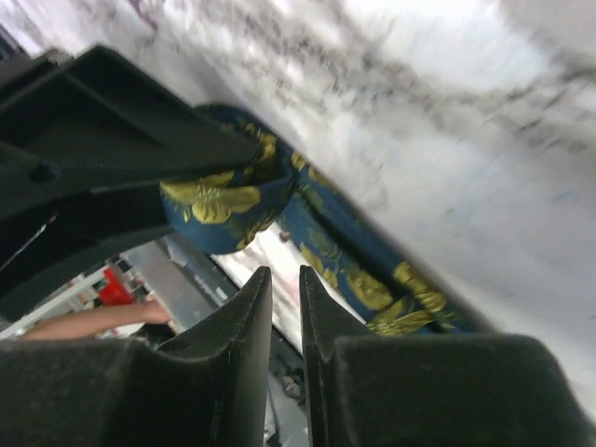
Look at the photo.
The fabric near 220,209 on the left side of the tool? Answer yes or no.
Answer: Yes
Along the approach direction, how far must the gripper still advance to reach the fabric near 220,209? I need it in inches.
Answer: The fabric near 220,209: 0.9in.
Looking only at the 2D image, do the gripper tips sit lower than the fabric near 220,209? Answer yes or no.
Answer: Yes.
